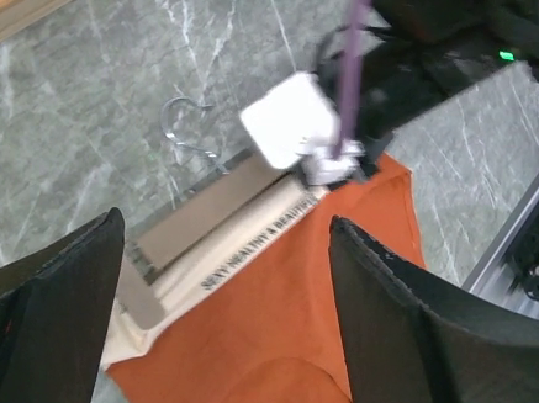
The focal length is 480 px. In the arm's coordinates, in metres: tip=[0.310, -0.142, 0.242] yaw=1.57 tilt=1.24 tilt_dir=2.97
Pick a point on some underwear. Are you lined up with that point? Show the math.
Underwear: pixel (242, 380)
Where the gripper would land, going straight down: (96, 281)
Gap right in the image ~ 0.119 m
Gap up in the image ~ -0.069 m
Image right, in the arm's axes = (cos(yaw), sin(yaw)) = (cos(1.57), sin(1.57)) = (0.001, 1.000)
Image up, in the arm's axes = (-sin(yaw), cos(yaw)) = (-1.000, 0.001)
Move = gap right * image right + gap up * image up = 0.119 * (0.001, 1.000) + (-0.069) * (-1.000, 0.001) = (0.069, 0.119) m
New position = tip + move = (0.310, -0.142) + (0.069, 0.119) = (0.379, -0.023) m
Length of the move = sqrt(0.069**2 + 0.119**2) = 0.138 m
Lined up (within 0.02 m)? 0.138 >= 0.02, so no
